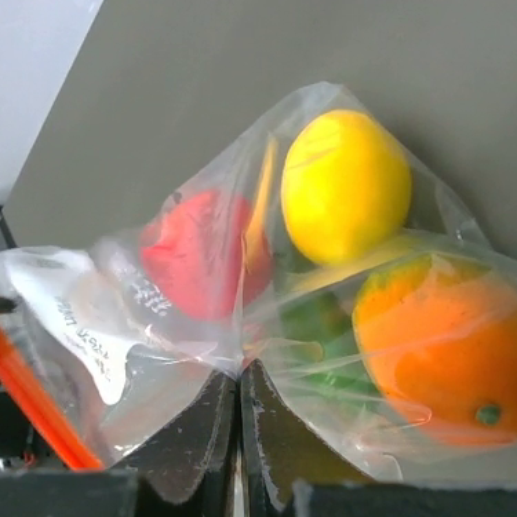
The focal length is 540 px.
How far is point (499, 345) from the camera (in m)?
0.22
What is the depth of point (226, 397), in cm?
11.1
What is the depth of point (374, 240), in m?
0.27
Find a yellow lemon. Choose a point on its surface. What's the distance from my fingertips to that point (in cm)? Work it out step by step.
Where the fingertips would meet: pixel (240, 368), depth ≈ 14.9 cm
Yellow lemon: pixel (346, 181), depth ≈ 26.7 cm
Forward = object depth − fingertip depth = 26.7 − 14.9 = 11.8 cm
Right of the fingertips ≈ 5.0 cm
Down from the fingertips ≈ -7.6 cm
Straight-line distance = √(forward² + right² + down²) = √(11.8² + 5.0² + (-7.6)²) = 14.9 cm
